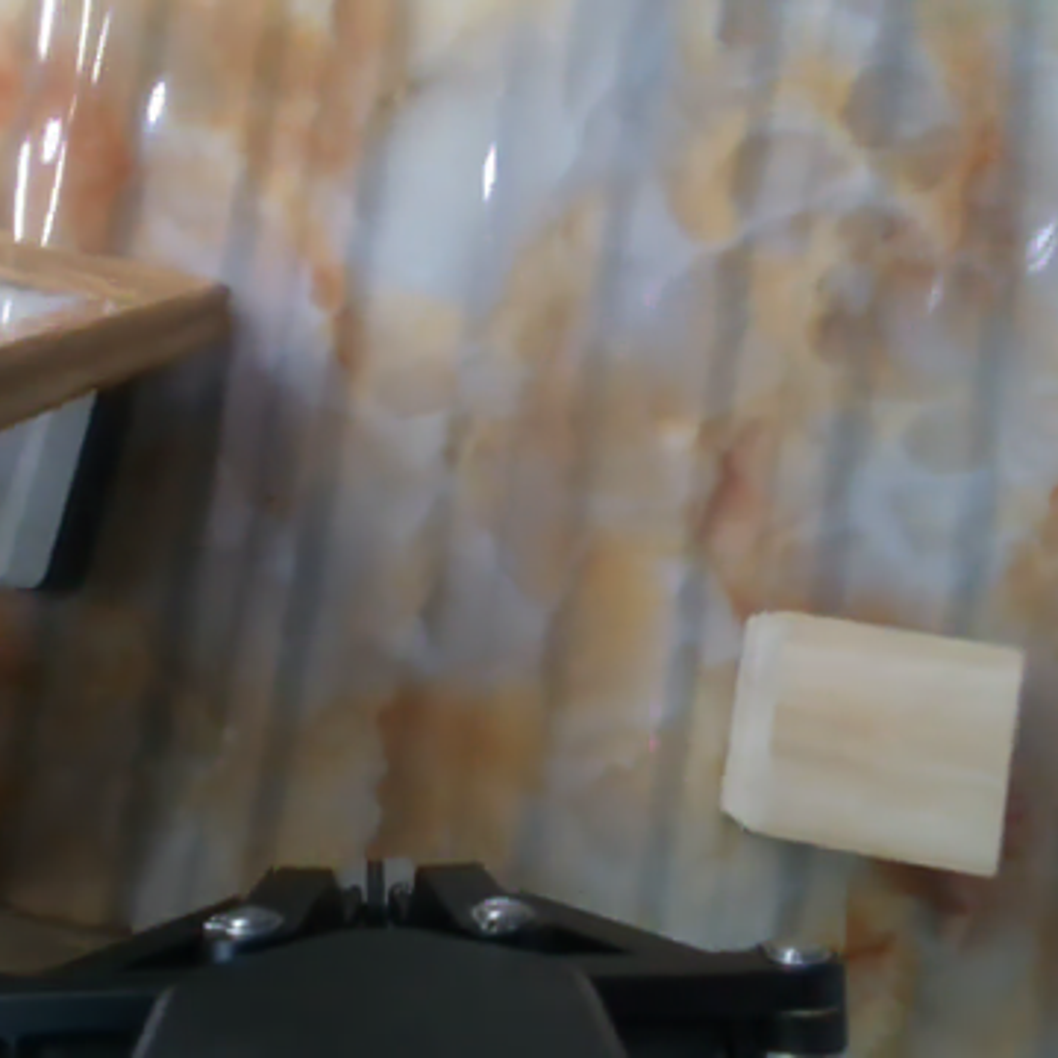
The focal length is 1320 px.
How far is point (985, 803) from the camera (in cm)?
33.9
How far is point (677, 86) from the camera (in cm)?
42.3
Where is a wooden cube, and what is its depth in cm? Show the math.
Location: (877, 706)
Opposite edges: (854, 851), (890, 630)
Apparent size = sqrt((890 - 854)^2 + (851 - 630)^2) = 224 px
True size: about 5.7 cm
Depth = focal length * true size / apparent size = 1320 * 5.7 / 224 = 33.6 cm
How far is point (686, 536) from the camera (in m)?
0.408
